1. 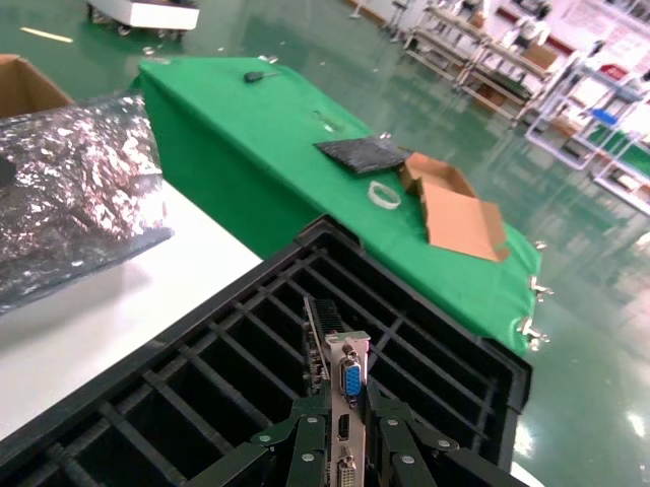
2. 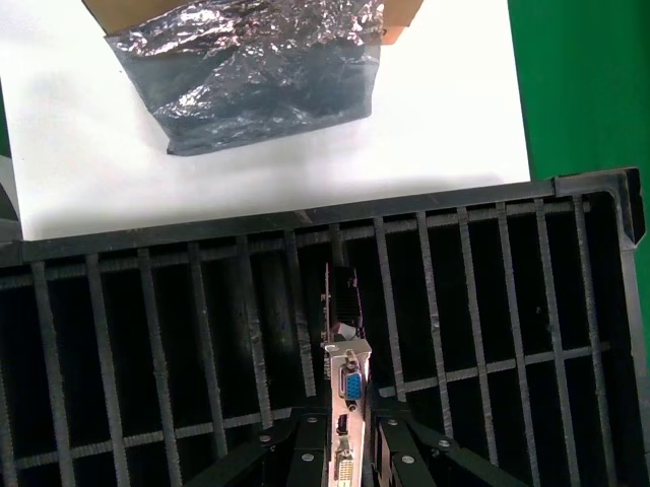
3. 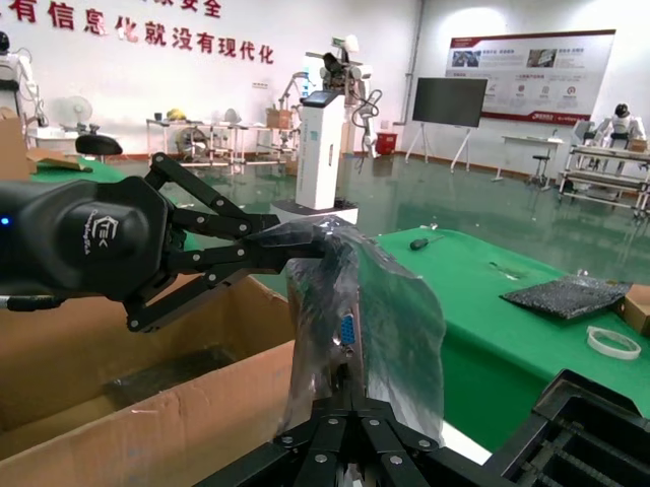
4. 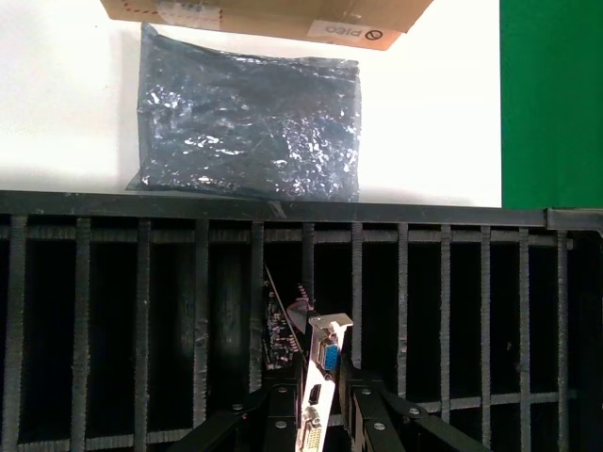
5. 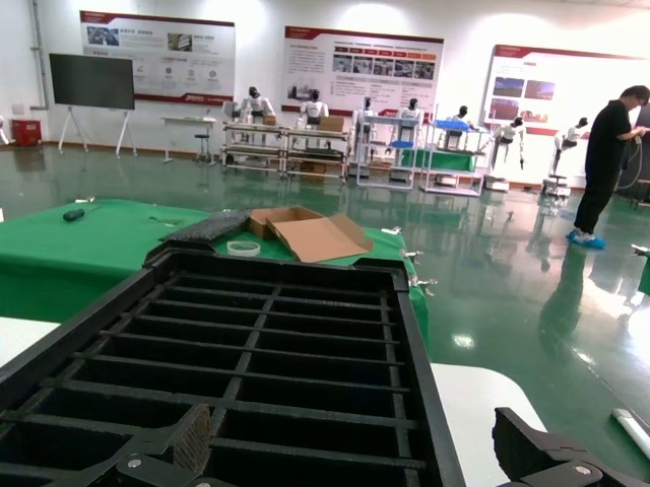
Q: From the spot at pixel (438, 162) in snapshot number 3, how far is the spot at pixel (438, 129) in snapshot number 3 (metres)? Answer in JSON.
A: {"result_m": 0.60}
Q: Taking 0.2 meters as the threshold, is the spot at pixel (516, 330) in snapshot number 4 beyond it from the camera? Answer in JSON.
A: {"result": true}
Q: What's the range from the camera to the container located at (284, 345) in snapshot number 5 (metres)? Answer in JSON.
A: {"result_m": 0.41}
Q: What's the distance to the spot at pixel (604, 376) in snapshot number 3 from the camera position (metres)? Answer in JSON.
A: {"result_m": 0.70}
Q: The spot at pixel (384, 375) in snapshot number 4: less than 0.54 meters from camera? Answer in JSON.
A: {"result": true}
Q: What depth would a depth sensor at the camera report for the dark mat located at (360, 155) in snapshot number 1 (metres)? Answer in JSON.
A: {"result_m": 1.14}
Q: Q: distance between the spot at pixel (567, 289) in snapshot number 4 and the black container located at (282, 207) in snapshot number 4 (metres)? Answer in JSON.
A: {"result_m": 0.27}
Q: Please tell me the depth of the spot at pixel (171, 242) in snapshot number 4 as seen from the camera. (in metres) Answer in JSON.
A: {"result_m": 0.26}
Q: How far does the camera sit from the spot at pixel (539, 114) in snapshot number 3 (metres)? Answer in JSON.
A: {"result_m": 6.23}
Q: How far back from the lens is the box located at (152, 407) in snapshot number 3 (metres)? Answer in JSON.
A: {"result_m": 0.31}
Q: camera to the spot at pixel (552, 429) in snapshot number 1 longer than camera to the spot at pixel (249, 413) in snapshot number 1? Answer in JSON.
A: {"result": true}
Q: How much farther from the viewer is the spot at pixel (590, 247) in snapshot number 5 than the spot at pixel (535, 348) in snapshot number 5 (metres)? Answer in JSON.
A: {"result_m": 2.18}
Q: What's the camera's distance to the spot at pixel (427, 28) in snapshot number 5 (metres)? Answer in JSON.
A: {"result_m": 6.47}
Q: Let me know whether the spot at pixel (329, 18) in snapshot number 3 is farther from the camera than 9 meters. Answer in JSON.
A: {"result": false}
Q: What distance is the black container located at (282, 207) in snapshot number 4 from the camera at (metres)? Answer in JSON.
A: {"result_m": 0.25}
